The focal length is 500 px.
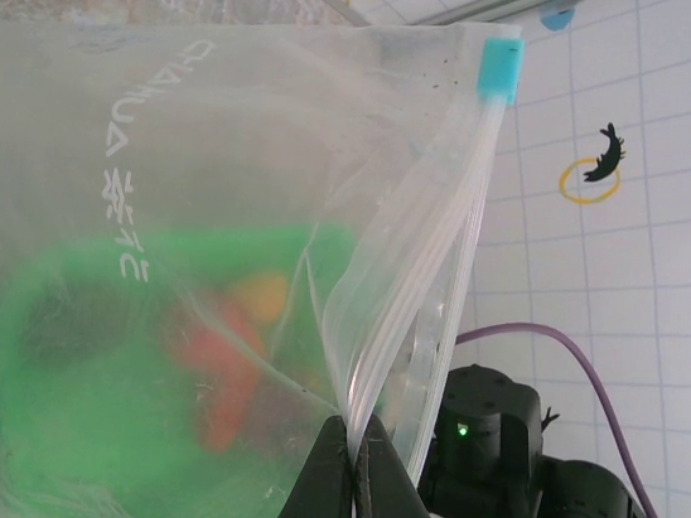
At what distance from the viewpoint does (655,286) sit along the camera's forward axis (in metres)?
0.665

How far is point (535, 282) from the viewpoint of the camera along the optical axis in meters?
0.748

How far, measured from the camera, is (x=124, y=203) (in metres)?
0.236

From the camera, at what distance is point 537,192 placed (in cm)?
75.3

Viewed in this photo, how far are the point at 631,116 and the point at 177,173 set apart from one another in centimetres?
67.5

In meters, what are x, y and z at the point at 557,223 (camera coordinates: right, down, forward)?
(0.317, -0.052, 0.736)

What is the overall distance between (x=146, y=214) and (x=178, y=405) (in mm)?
91

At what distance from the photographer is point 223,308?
0.237 metres

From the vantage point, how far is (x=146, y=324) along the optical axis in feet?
0.751

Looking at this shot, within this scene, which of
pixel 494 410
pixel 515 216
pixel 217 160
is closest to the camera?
pixel 217 160

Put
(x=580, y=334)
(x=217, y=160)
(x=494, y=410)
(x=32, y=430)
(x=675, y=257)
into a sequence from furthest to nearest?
(x=580, y=334)
(x=675, y=257)
(x=494, y=410)
(x=217, y=160)
(x=32, y=430)

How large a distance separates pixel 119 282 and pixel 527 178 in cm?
67.1

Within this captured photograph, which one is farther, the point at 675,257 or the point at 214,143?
the point at 675,257

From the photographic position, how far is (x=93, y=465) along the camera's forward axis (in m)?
0.209

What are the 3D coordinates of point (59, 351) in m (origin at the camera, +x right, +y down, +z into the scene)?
(-0.128, 0.041, 0.218)

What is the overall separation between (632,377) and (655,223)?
213 millimetres

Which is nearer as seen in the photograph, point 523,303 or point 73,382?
point 73,382

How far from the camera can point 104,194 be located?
0.234m

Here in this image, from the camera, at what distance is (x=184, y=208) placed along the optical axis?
24.2cm

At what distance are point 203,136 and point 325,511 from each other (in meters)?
0.222

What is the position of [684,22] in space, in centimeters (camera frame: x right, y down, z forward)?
(45.2, -31.6, 66.0)

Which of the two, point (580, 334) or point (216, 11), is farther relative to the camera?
point (580, 334)

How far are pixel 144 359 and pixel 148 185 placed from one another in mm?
83
